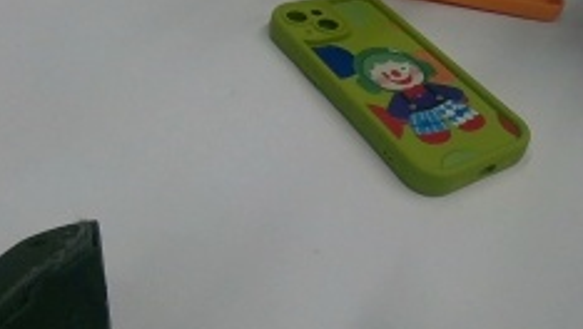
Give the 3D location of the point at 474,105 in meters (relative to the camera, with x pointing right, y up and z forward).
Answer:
(0.094, 0.030, 0.277)

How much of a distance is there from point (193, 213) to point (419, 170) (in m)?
0.100

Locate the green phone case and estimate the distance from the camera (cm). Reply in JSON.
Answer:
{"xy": [402, 88], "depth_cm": 28.0}

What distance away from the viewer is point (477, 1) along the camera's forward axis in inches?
14.43

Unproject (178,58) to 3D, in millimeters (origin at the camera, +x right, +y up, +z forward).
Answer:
(-60, 56, 296)

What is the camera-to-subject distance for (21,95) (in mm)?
263

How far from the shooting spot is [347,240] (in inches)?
8.72

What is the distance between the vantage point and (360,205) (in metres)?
0.236

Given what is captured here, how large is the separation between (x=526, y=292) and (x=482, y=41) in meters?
0.186

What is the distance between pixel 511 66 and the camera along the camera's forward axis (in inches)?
12.91

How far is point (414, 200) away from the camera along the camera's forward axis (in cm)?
24.2

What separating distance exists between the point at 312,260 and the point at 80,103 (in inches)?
5.36

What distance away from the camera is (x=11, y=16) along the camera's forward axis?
30.7 cm

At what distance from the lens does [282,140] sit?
0.259 m

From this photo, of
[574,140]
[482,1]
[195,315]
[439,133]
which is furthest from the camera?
[482,1]

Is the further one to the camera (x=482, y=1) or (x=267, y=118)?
(x=482, y=1)

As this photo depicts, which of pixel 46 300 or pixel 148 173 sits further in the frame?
pixel 148 173

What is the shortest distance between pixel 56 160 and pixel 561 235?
0.225 metres
